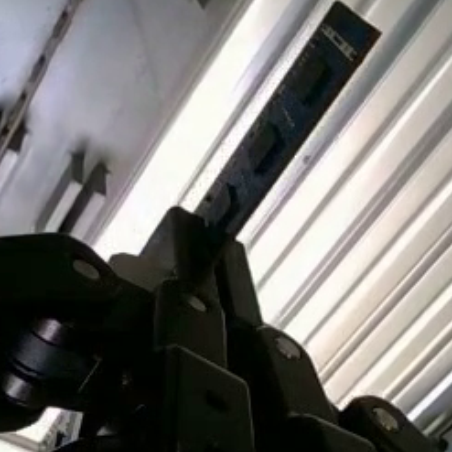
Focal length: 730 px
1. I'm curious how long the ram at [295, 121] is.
1.9 inches
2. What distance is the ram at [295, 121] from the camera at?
5.3 inches
